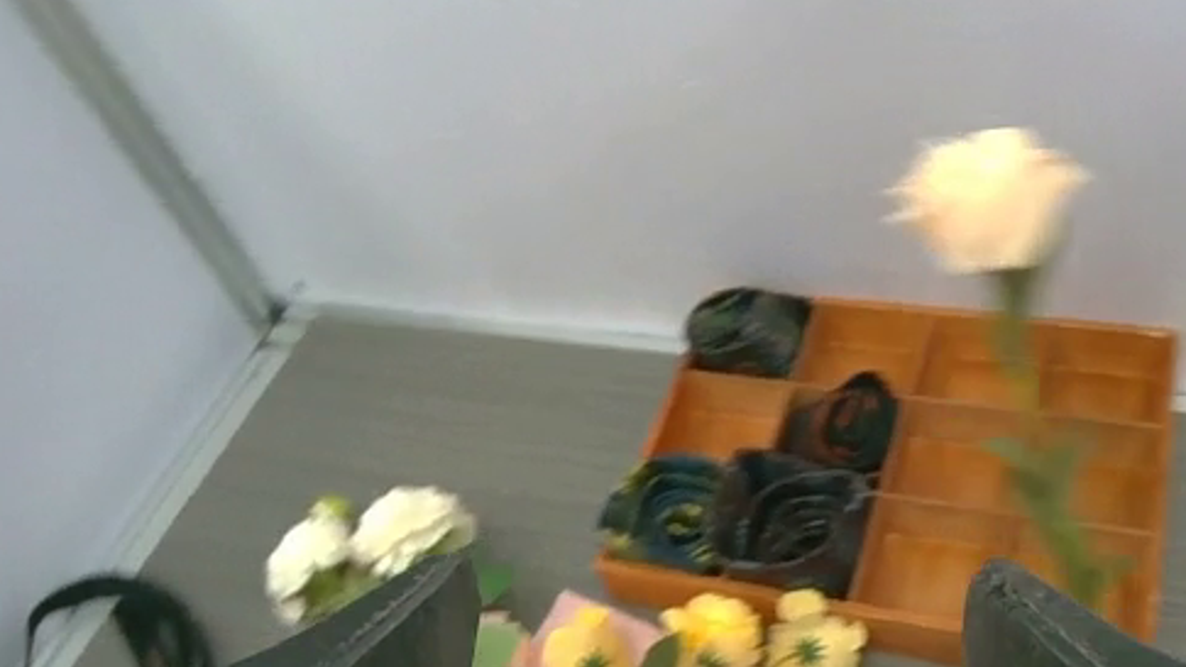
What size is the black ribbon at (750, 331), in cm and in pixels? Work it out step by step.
Real size ≈ 8.5 cm
Edge pixels: (686, 325), (800, 337)
Size in the image = √((800 − 686)² + (337 − 325)²) = 115 px
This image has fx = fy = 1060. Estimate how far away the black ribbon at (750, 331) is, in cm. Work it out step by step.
Depth = focal length × real size / size in the image = 1060 × 8.5 / 115 = 78.3 cm
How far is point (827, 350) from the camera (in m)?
0.80
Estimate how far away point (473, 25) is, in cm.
70.1
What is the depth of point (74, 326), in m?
0.84
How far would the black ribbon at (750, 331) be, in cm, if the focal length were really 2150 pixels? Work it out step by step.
Depth = focal length × real size / size in the image = 2150 × 8.5 / 115 = 158.9 cm
